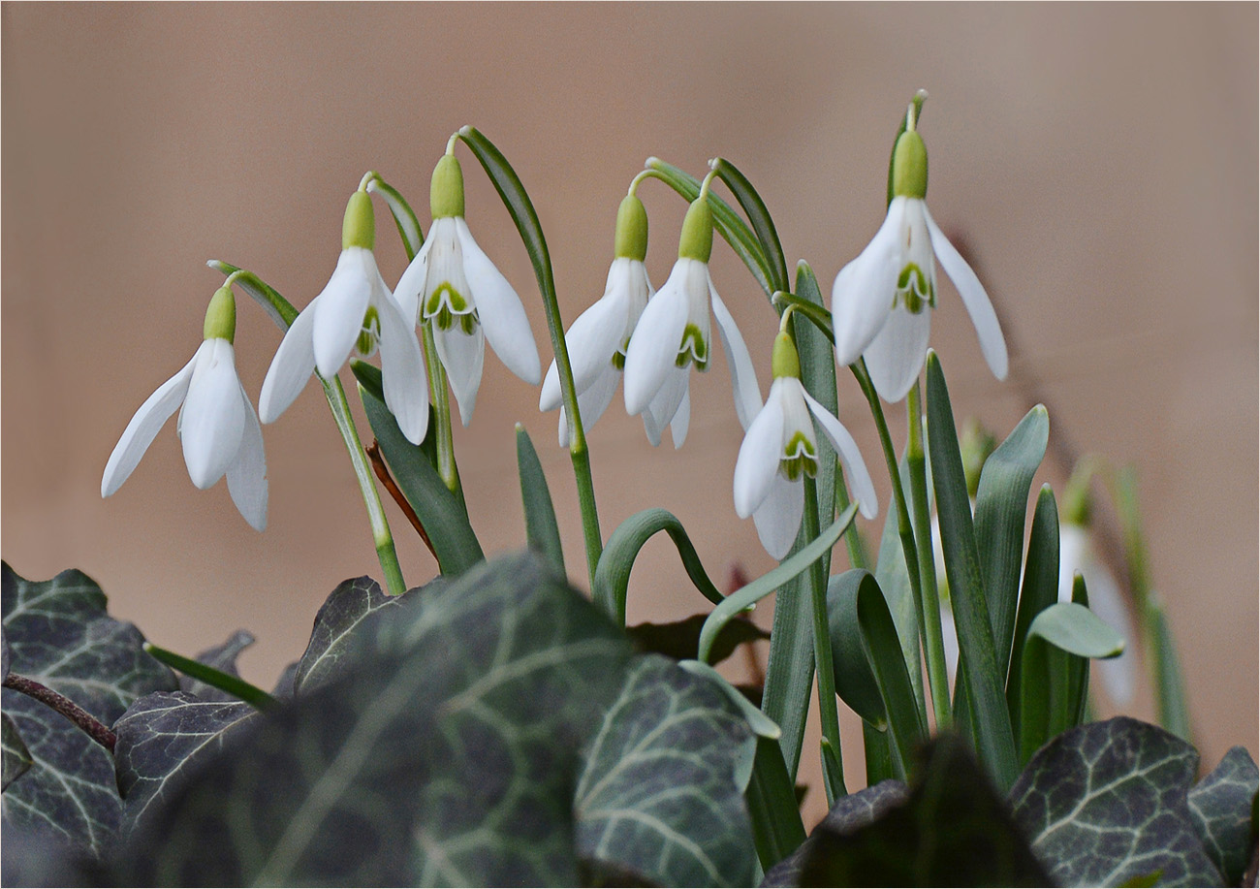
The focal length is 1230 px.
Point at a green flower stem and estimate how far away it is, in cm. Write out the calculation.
Pixel: (895, 494)
Opposite edges: (862, 359), (925, 712)
Size in pixels = √((925 - 862)² + (712 - 359)²) = 359 px
Real size ≈ 5.4 cm
Distance from the camera = focal length × real size / size in pixels = 1230 × 5.4 / 359 = 18.5 cm
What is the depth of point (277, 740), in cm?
10.8
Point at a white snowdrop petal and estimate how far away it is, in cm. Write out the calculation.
Pixel: (971, 299)
Opposite edges: (925, 205), (1006, 377)
Size in pixels = √((1006 - 925)² + (377 - 205)²) = 190 px
Real size ≈ 2.6 cm
Distance from the camera = focal length × real size / size in pixels = 1230 × 2.6 / 190 = 16.8 cm
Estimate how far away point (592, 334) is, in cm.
19.2
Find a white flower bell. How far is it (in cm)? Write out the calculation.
Pixel: (905, 286)
Opposite edges: (899, 399), (912, 105)
Size in pixels = √((912 - 899)² + (399 - 105)²) = 294 px
Real size ≈ 4.0 cm
Distance from the camera = focal length × real size / size in pixels = 1230 × 4.0 / 294 = 16.7 cm
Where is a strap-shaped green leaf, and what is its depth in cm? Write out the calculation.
Pixel: (965, 586)
Opposite edges: (928, 355), (999, 785)
Size in pixels = √((999 - 928)² + (785 - 355)²) = 436 px
Real size ≈ 6.5 cm
Distance from the camera = focal length × real size / size in pixels = 1230 × 6.5 / 436 = 18.3 cm
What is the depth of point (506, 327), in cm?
18.9
